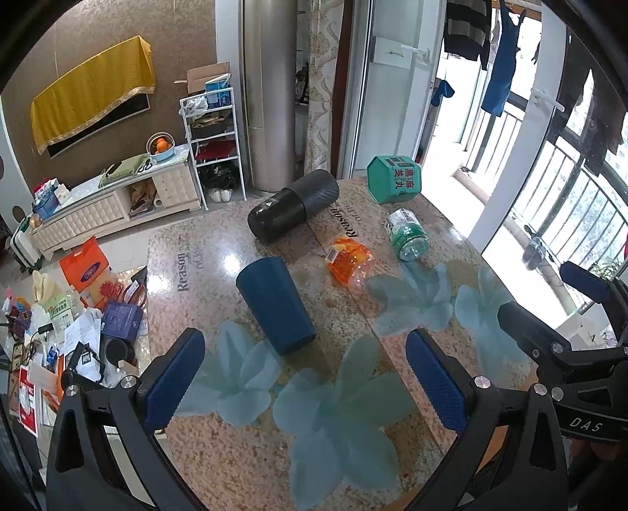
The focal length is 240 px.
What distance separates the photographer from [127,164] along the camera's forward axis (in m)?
1.241

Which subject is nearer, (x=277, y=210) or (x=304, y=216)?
(x=277, y=210)

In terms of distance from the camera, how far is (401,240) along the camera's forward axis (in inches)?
15.02

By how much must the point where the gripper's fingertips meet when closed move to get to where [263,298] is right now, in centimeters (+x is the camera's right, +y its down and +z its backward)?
(-5.5, 1.0, -15.6)

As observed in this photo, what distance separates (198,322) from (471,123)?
108.76 inches

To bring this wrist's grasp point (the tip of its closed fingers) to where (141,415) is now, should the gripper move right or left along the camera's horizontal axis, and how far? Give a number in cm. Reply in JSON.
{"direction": "left", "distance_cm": 5.4}

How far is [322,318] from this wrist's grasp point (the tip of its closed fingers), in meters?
0.217

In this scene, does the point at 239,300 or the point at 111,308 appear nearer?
the point at 239,300

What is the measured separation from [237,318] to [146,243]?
4.926 ft

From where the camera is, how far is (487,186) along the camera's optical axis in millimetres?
1946

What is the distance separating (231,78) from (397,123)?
1.202m

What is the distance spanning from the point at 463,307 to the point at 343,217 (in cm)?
29.1

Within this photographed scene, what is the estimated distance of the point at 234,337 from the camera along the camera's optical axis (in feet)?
1.035

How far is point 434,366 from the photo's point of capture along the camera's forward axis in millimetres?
81

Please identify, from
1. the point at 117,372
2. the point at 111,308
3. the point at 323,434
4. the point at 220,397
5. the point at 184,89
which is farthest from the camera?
the point at 184,89

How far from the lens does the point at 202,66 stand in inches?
44.10

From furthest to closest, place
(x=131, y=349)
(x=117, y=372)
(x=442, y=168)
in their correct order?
(x=442, y=168) > (x=131, y=349) > (x=117, y=372)

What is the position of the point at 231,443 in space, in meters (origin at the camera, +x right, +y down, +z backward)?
(-0.095, 0.223, -0.222)

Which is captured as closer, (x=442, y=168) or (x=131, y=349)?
(x=131, y=349)

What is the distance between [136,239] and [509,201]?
6.885 ft

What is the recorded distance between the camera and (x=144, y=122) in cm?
124.9

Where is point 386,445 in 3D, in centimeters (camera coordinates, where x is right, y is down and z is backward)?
(9.6, 23.0, -22.5)

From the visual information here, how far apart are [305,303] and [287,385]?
125 millimetres

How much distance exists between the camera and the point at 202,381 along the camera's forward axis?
0.270 m

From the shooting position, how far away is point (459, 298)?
0.365m

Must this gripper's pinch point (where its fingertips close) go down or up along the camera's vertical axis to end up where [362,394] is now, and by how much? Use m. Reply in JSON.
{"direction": "down", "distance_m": 0.136}

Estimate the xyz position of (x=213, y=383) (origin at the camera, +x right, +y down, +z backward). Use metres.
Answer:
(-0.126, 0.161, -0.271)
